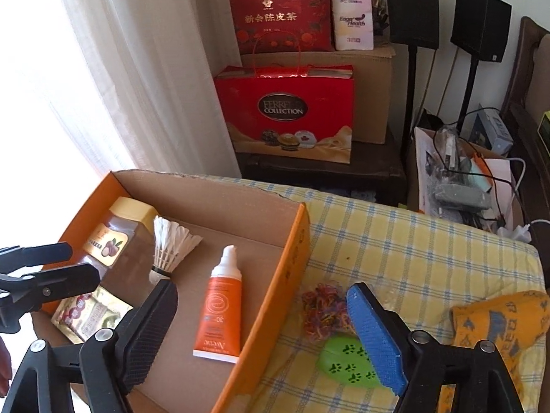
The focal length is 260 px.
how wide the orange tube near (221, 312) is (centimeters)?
4.0 centimeters

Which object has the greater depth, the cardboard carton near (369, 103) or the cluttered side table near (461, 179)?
the cardboard carton

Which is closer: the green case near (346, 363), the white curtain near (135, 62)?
the green case

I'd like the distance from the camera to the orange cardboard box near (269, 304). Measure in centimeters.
17.2 centimeters

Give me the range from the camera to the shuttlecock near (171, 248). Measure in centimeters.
28.9 centimeters

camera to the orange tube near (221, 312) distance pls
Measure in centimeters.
24.4 centimeters

